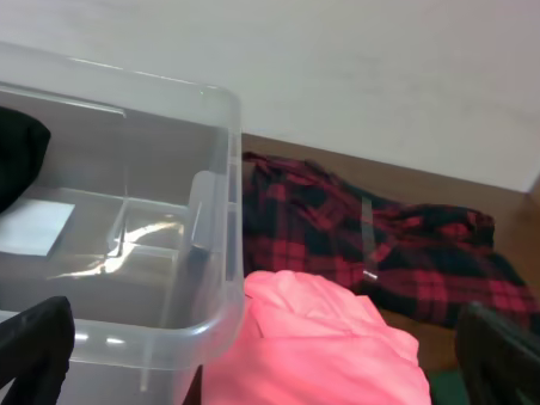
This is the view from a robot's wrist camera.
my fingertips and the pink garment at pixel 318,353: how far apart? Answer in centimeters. Estimated at 17.1 centimeters.
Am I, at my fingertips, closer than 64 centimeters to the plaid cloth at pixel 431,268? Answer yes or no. yes
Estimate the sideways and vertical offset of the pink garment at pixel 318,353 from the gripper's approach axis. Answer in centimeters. It's 3.5 centimeters to the right and 12.7 centimeters down in the gripper's frame.
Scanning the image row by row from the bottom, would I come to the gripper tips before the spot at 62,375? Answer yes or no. No.
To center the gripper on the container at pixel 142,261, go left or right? Confirmed: left.
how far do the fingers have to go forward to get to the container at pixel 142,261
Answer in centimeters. About 20.3 centimeters, forward only.
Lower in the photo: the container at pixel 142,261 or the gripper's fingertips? In the photo, the gripper's fingertips appear lower than the container at pixel 142,261.
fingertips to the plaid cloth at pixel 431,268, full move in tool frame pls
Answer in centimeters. Measured from the fingertips in gripper coordinates, the plaid cloth at pixel 431,268 lies 15.5 centimeters to the right, 14.5 centimeters down and 22.5 centimeters forward.
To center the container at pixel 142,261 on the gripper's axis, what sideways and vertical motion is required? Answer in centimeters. To center the container at pixel 142,261 on the tool axis, the gripper moves 10.4 centimeters to the left and 12.3 centimeters down.
